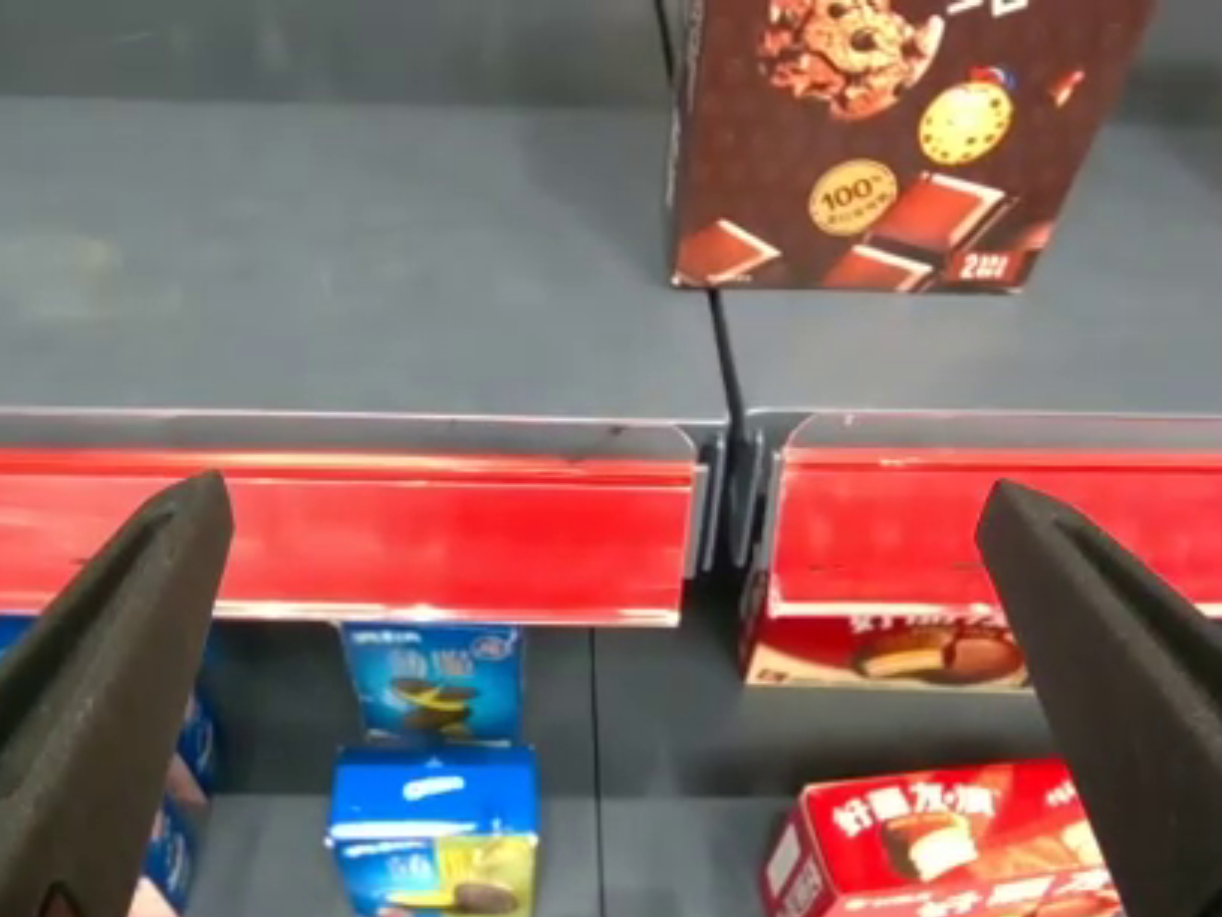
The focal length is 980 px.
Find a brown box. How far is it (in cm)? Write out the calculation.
Pixel: (888, 120)
Edges: (676, 146), (1089, 146)
Size in the image = 1089 - 676 = 413 px
True size ~ 9.1 cm
Depth = focal length * true size / size in the image = 980 * 9.1 / 413 = 21.6 cm
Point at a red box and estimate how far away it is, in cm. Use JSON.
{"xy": [936, 861], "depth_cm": 47.7}
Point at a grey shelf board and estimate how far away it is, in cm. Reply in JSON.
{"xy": [165, 219], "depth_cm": 26.3}
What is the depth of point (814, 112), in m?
0.21
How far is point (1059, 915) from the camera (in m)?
0.52
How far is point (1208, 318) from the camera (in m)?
0.24
